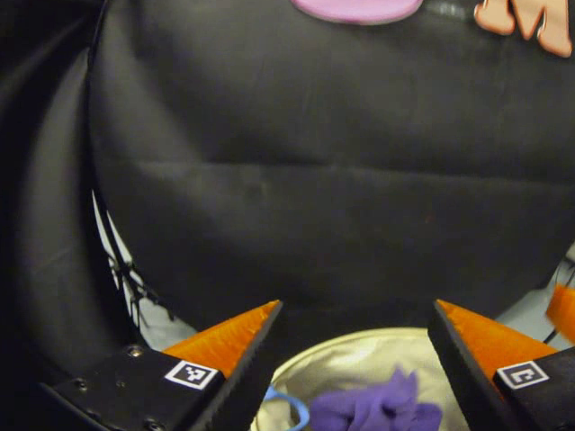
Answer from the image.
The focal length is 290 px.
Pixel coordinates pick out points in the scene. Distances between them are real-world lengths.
Checking: how far is point x=171, y=130 from point x=211, y=17?
21.0 centimeters.
Is point x=235, y=330 less than 8 centimeters from the camera? Return a boolean.
False
How far away from the viewer does point x=514, y=35 sit?
29.9 centimeters.
the depth at point x=244, y=263?
56.2 centimeters.
Measured from the camera, is point x=291, y=225 farther than point x=211, y=17? Return a boolean.
True
